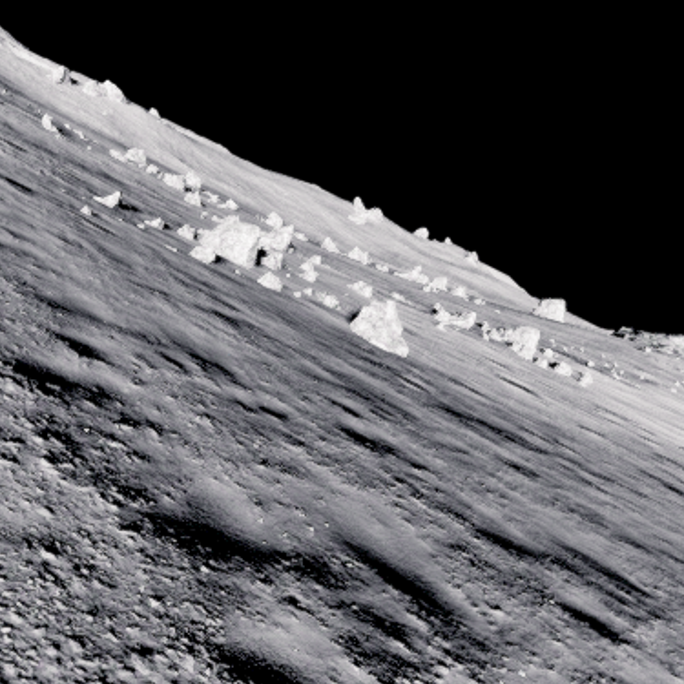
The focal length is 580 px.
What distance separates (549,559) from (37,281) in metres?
7.11

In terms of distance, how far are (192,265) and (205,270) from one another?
0.34 m

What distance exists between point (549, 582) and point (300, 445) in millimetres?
2984

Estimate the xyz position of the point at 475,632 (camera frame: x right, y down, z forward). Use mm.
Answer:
(1005, 2224, 4592)

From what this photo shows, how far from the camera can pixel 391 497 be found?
20.8 ft

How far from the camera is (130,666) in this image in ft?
8.77

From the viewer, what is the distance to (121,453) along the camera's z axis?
14.4ft

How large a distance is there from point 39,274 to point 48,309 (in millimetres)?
1330

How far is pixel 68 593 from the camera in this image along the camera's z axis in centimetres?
287

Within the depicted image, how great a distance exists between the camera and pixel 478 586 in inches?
212

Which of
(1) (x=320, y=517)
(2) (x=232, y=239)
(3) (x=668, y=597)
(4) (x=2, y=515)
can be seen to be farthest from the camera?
(2) (x=232, y=239)

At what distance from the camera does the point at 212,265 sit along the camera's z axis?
15.7m

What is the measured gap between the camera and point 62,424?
4.33 m

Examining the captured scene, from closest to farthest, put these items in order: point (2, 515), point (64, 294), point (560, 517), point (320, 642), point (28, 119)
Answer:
1. point (2, 515)
2. point (320, 642)
3. point (64, 294)
4. point (560, 517)
5. point (28, 119)

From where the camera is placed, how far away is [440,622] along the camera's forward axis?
4.46m

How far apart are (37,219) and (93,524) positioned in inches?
348

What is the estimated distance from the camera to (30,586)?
110 inches

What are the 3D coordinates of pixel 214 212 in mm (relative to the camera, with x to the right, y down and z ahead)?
(-7264, -7293, 32319)

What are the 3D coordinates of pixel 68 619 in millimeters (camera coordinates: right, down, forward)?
(-1320, 1332, 2730)

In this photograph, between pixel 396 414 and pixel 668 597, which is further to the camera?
pixel 396 414

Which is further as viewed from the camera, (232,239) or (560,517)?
(232,239)

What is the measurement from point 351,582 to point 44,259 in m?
6.63

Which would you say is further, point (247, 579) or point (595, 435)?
point (595, 435)
